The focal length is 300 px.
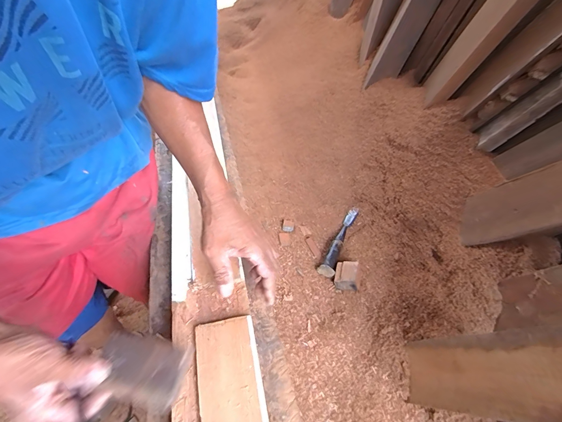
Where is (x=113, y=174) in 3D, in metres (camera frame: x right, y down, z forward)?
(-0.270, -0.060, 0.480)

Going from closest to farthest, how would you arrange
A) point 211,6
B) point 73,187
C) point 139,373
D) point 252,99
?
point 211,6
point 139,373
point 73,187
point 252,99

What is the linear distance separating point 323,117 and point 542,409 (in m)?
0.858

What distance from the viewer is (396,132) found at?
2.662 ft

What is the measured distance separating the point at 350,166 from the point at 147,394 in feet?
2.424

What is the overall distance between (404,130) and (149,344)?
2.482 feet

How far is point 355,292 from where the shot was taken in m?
0.717

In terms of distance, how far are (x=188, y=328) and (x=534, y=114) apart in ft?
2.406

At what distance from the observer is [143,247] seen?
0.549 m

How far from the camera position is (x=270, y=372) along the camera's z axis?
39.3 cm

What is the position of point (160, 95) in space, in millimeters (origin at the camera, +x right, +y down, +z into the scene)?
(-157, -150, 385)

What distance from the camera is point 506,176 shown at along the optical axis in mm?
626

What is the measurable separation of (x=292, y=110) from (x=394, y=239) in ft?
1.964

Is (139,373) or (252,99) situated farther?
(252,99)

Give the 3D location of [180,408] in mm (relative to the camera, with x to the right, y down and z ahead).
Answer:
(-113, 221, 332)

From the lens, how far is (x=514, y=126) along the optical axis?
0.616 m

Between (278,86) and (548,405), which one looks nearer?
(548,405)

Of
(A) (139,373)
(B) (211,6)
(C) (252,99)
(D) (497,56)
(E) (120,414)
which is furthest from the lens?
(C) (252,99)

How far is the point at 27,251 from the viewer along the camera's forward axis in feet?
1.470

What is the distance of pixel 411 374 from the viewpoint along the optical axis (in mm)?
569

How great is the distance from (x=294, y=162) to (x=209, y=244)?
2.129ft

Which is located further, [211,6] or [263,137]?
[263,137]

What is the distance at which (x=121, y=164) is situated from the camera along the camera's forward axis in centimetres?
48.8
